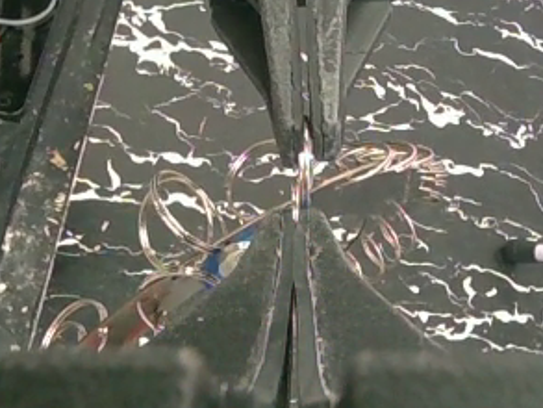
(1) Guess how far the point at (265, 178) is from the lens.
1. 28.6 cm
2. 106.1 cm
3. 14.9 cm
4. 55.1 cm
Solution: 4. 55.1 cm
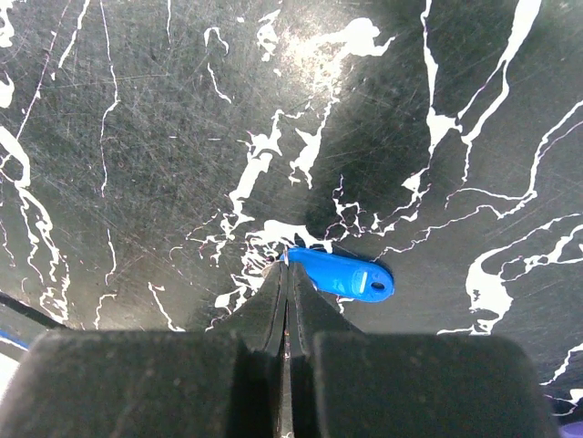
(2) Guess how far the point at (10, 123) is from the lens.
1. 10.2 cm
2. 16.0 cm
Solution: 2. 16.0 cm
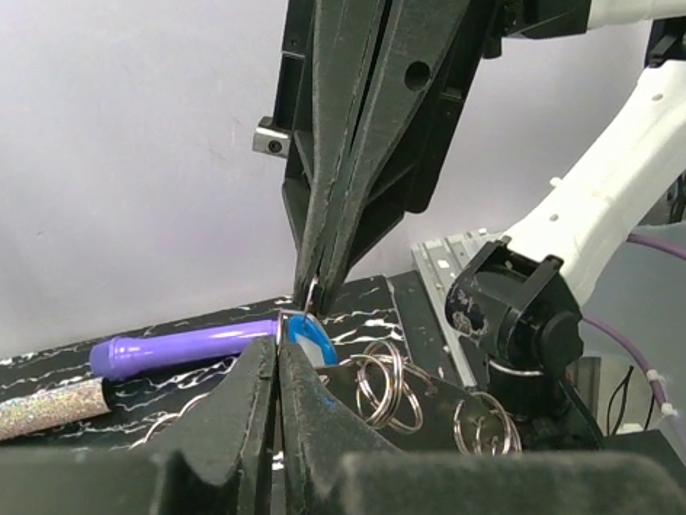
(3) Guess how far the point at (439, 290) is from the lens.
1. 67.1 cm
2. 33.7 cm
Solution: 1. 67.1 cm
